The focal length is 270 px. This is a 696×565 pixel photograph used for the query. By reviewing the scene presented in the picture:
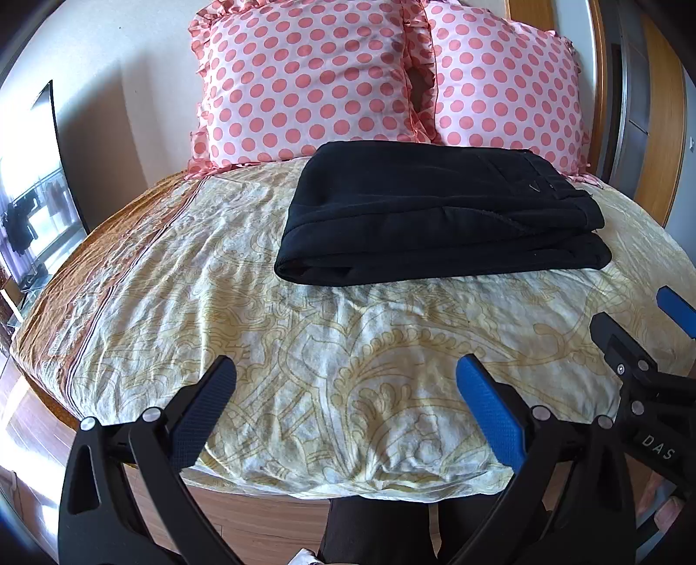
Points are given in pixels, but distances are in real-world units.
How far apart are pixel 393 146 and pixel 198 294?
0.257 metres

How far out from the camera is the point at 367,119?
416 millimetres

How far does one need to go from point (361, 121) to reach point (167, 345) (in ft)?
1.492

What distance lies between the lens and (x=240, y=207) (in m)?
0.301

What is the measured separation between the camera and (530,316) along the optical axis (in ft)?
0.490

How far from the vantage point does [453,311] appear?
0.159 metres

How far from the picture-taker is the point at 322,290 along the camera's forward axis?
7.11 inches

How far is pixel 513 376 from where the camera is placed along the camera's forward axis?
0.120m

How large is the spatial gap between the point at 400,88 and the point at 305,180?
349 millimetres

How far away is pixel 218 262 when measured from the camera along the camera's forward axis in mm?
214

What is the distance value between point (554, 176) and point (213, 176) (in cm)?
54.1

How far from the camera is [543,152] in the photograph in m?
0.390

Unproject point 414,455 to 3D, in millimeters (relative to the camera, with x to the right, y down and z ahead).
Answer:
(29, 76, 98)

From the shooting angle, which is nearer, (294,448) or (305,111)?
(294,448)

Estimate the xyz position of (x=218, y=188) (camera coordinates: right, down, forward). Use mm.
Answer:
(-209, -156, 376)

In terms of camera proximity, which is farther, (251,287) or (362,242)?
(251,287)

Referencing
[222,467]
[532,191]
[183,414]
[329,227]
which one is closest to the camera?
[183,414]

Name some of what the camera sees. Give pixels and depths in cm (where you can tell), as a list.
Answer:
- black pants [435,217]: 16.7 cm
- window [31,209]
- yellow patterned bedspread [305,348]: 14.6 cm
